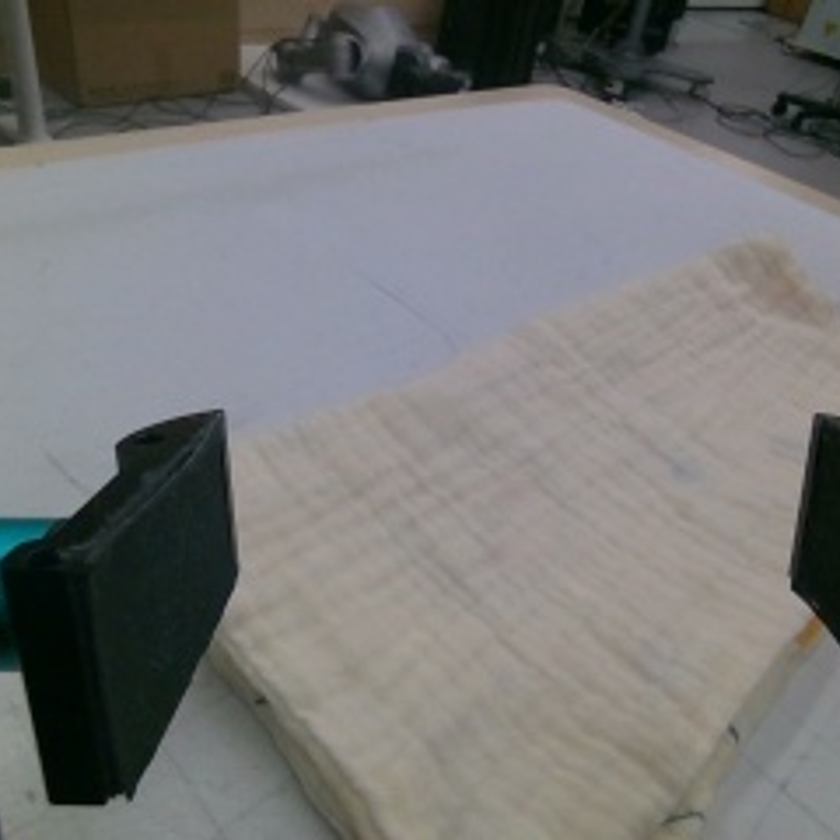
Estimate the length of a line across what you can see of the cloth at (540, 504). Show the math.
Real size ≈ 13.3 cm
Edge pixels: (407, 387), (754, 692)
Size in the image = √((754 - 407)² + (692 - 387)²) = 462 px
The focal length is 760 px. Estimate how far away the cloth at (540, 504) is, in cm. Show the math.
Distance from the camera = focal length × real size / size in the image = 760 × 13.3 / 462 = 21.9 cm
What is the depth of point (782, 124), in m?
3.319
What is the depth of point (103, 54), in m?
2.061
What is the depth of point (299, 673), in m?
0.168
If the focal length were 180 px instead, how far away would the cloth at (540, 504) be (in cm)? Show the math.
Distance from the camera = focal length × real size / size in the image = 180 × 13.3 / 462 = 5.2 cm
